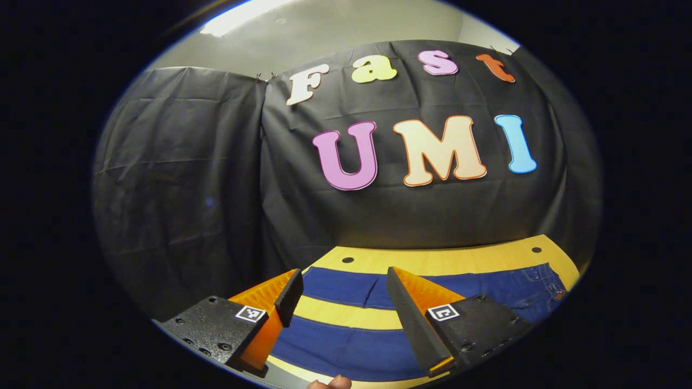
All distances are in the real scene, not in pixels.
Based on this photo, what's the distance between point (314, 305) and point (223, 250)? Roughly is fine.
633 millimeters or so.

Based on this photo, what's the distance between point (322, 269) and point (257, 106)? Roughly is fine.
1125 millimeters or so.

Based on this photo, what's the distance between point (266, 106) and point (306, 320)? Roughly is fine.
1198 millimeters or so.

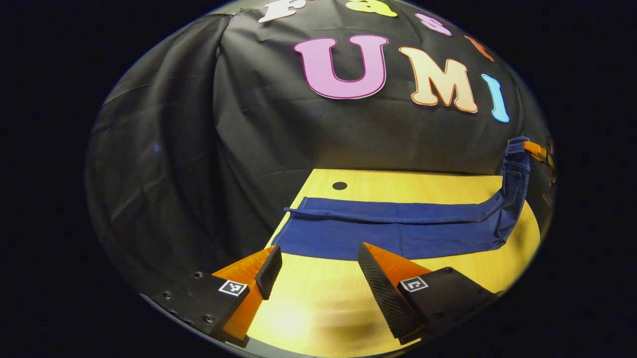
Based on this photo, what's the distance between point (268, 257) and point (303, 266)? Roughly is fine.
220 millimeters or so.

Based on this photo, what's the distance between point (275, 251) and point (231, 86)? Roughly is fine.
686 millimeters or so.

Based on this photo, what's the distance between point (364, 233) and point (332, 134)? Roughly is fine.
387 millimeters or so.

